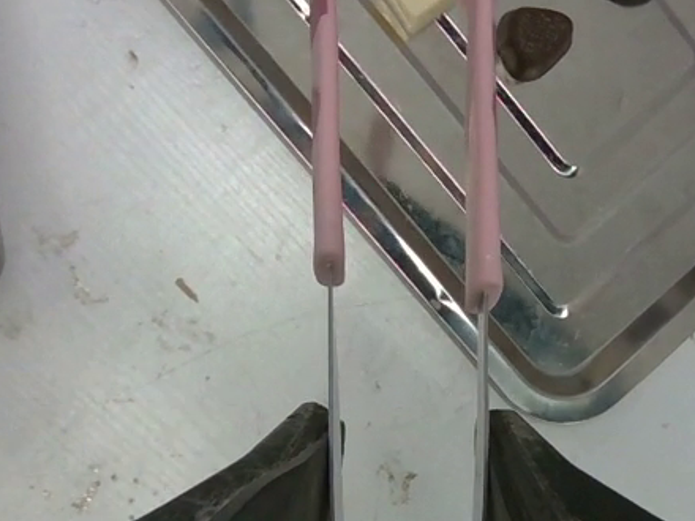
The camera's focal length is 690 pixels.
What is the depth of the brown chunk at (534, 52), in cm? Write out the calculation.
Physical size ≈ 2.9 cm
Opposite edges: (534, 8), (534, 79)
Apparent size = 79 - 8 = 71 px
Depth = focal length × physical size / apparent size = 690 × 2.9 / 71 = 28.2 cm
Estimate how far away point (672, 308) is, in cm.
31.3
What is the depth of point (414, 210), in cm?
29.8
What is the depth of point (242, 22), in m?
0.282
